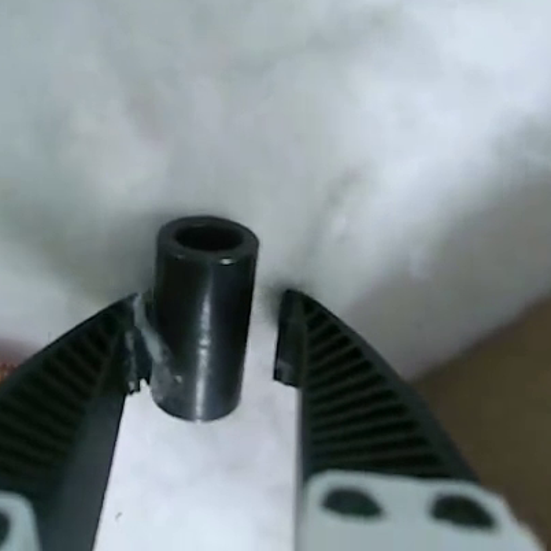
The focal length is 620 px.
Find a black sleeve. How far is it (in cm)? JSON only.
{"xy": [206, 292], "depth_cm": 12.1}
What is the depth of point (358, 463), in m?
0.090
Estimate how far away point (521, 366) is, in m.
0.147
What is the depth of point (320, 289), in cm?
15.0
